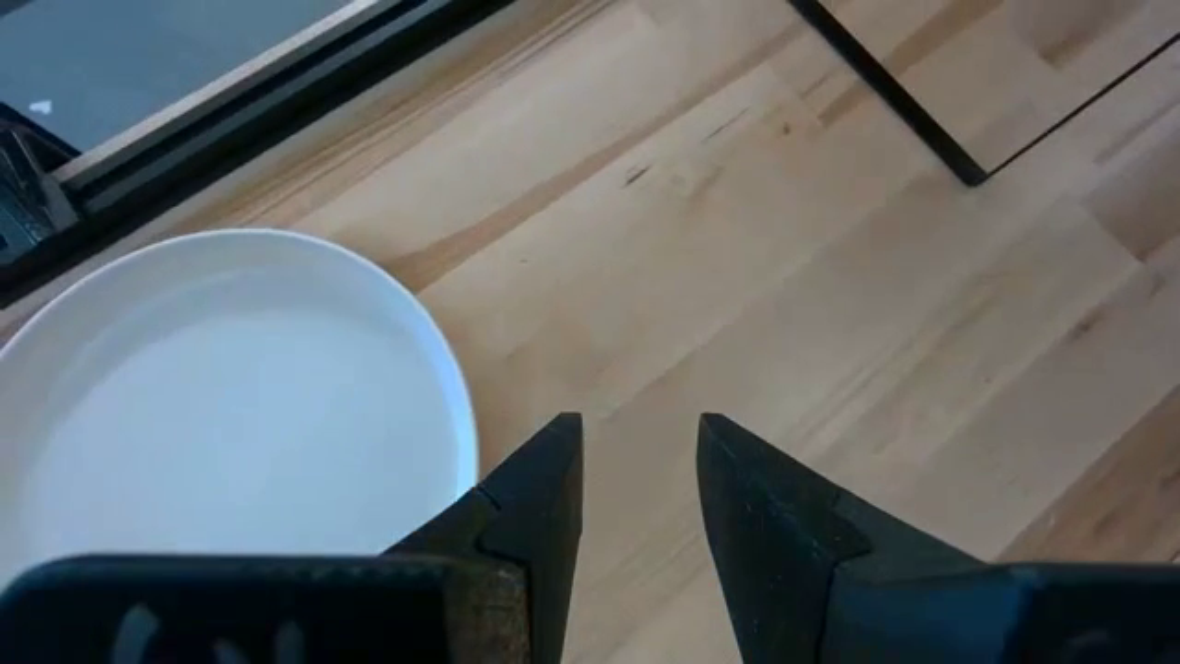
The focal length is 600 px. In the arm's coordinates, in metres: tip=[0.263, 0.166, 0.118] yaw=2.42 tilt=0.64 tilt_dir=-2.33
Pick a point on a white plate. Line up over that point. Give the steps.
White plate: pixel (224, 425)
Spot straight below the gripper: (613, 482)
Offset right in the image ≈ -0.152 m
Offset up in the image ≈ 0.021 m
Image right, in the arm's axes = (cos(yaw), sin(yaw)) = (cos(2.42), sin(2.42)) = (-0.751, 0.661)
Image up, in the arm's axes = (-sin(yaw), cos(yaw)) = (-0.661, -0.751)
Move = offset right · image right + offset up · image up = -0.152 · (-0.751, 0.661) + 0.021 · (-0.661, -0.751) = (0.100, -0.116) m
Target = tip + move = (0.263, 0.166) + (0.100, -0.116) = (0.363, 0.050) m
Distance to move = √(0.100² + (-0.116)²) = 0.153 m
Lined up already (within 0.02 m)? 0.153 ≥ 0.02, so no
